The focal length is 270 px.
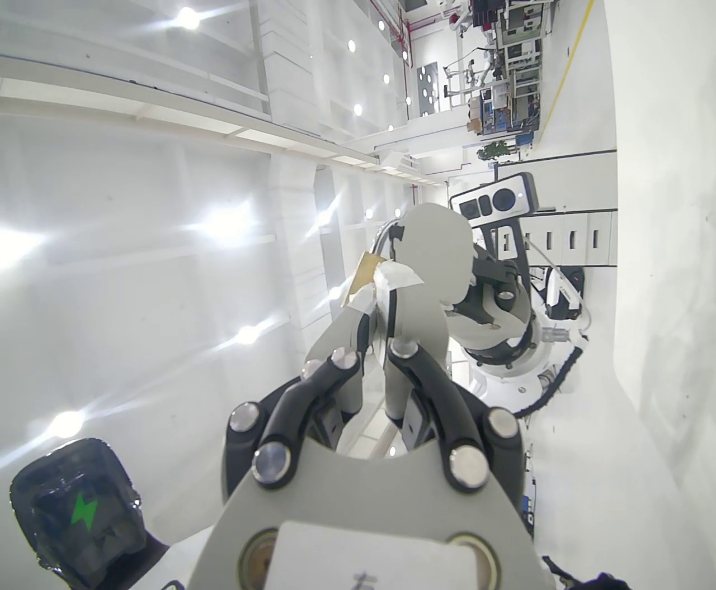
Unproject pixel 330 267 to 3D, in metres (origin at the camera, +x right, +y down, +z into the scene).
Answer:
(-0.557, -0.239, 5.036)

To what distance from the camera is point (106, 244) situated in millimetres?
2492

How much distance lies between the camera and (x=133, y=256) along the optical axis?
2.684m

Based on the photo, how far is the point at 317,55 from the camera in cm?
463.3

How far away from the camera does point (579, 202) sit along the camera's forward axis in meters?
1.503

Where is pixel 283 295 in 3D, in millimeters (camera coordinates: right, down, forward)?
(-1190, 230, 4167)

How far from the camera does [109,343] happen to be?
2.507 meters

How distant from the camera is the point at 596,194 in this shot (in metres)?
1.463

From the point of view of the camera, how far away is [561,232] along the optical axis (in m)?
1.560

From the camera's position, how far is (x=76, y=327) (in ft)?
7.565

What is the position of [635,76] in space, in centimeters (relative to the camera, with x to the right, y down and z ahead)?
(34.3, -25.5, 29.7)

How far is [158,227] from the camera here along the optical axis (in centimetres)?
285.2
